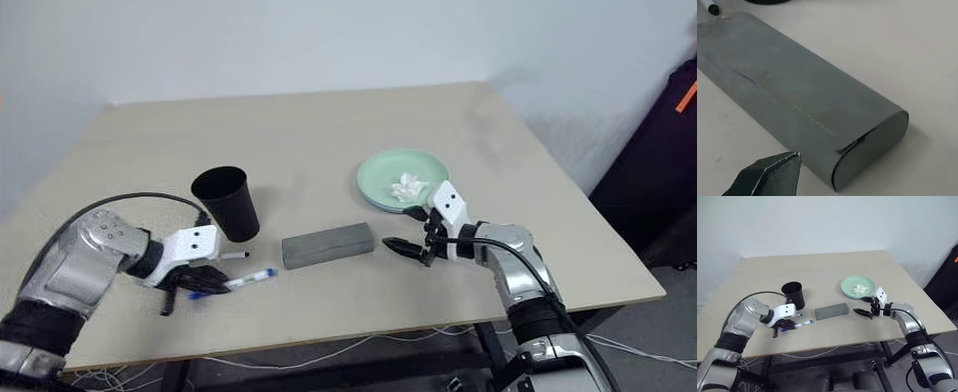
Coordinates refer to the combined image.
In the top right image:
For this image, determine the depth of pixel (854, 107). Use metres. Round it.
0.16m or so.
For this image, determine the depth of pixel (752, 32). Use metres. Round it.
0.22m or so.
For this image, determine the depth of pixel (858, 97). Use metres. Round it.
0.17m or so.
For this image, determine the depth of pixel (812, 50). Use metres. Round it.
0.25m or so.
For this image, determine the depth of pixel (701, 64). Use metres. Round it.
0.22m or so.
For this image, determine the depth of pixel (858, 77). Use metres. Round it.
0.23m or so.
